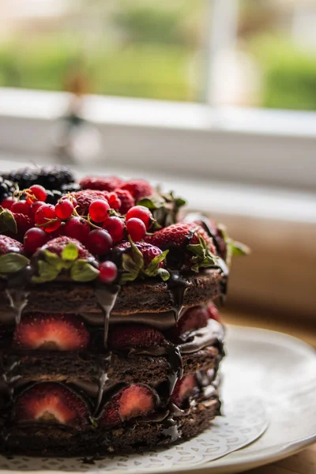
In this picture, how far from the camera is the green leaf garnish at x=83, y=271 (mm)? Number only.
405
Using depth, how far is the raspberry at x=101, y=183 from the sliced strawberry in cake layer at x=51, y=332 (mm)? Number only.
90
How far into the scene is the sliced strawberry in cake layer at x=51, y=332, counting from the camera (mm)? Number only.
419
Quick one: depth of point x=18, y=261 (mm)? Number only.
408
Camera distance of the raspberry at x=101, y=183 (mm)? Number only.
483
